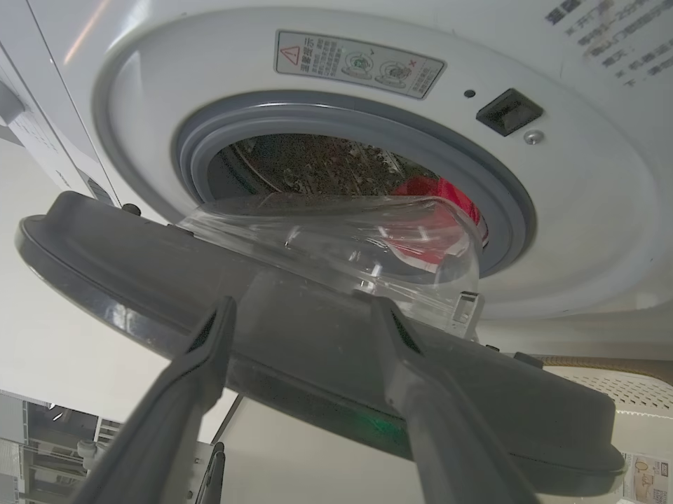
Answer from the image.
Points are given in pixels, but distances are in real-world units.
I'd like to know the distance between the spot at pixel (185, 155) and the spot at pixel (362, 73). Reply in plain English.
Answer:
Straight-line distance, the spot at pixel (185, 155) to the spot at pixel (362, 73): 17.8 cm.
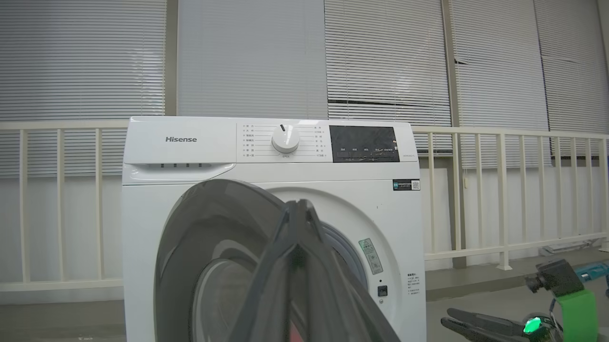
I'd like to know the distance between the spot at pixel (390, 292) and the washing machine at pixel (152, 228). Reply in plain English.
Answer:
Straight-line distance, the spot at pixel (390, 292) to the washing machine at pixel (152, 228): 46.3 cm.
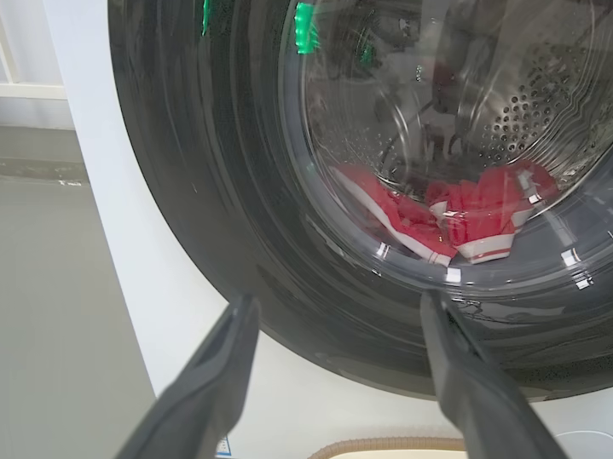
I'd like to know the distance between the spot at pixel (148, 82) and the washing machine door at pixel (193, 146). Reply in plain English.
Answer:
Straight-line distance, the spot at pixel (148, 82) to the washing machine door at pixel (193, 146): 4.0 cm.
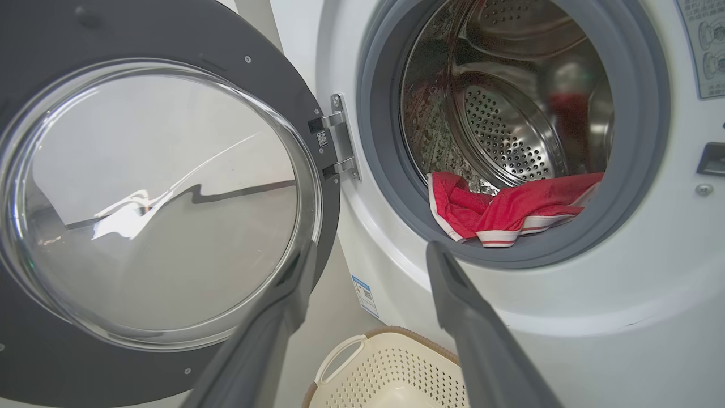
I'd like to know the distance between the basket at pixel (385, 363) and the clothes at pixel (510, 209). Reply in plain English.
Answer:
Straight-line distance, the basket at pixel (385, 363) to the clothes at pixel (510, 209): 32.4 cm.
